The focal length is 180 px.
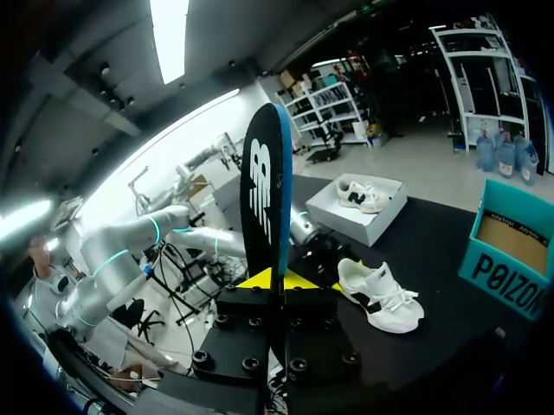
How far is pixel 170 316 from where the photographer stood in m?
1.86

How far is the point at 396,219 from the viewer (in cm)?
61.0

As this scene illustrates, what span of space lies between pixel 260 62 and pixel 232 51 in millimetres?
1200

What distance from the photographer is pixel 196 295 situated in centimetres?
170.2

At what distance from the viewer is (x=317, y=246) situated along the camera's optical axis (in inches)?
21.41

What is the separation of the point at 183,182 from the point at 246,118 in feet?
12.82

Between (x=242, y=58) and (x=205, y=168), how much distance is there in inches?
128.90

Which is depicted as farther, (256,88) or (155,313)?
(256,88)

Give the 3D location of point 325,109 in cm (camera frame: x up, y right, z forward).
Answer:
(239.7, 120.2, 411.3)

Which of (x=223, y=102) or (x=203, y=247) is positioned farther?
(x=223, y=102)

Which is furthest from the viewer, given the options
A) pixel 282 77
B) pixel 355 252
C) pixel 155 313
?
pixel 282 77

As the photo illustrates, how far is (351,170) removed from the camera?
288.4 centimetres

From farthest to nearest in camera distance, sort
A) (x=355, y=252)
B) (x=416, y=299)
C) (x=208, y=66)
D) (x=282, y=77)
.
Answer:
(x=282, y=77) → (x=208, y=66) → (x=355, y=252) → (x=416, y=299)

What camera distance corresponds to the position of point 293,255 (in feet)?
2.50

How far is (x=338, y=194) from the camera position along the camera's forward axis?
850 millimetres

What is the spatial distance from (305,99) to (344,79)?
5.866 feet

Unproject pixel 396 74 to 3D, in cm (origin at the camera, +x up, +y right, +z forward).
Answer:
(320.8, 294.1, 297.9)

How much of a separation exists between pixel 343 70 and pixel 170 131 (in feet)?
13.98

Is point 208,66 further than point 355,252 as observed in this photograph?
Yes

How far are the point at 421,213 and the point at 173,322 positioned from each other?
2709 millimetres

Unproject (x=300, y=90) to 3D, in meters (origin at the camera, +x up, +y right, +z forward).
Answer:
(2.962, 0.581, 4.111)

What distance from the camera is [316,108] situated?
3.89 meters

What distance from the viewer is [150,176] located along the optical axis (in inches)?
152.26
